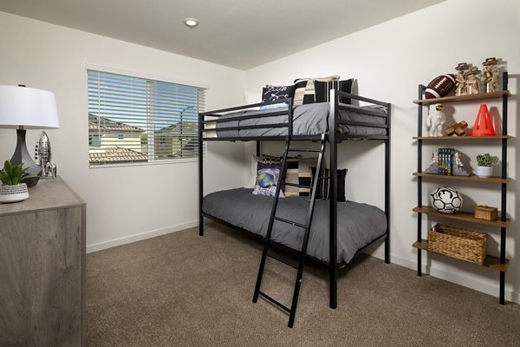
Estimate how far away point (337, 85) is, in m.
2.76
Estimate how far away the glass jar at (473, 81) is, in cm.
208.4
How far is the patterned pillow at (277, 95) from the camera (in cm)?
311.3
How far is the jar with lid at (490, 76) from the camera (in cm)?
201.0
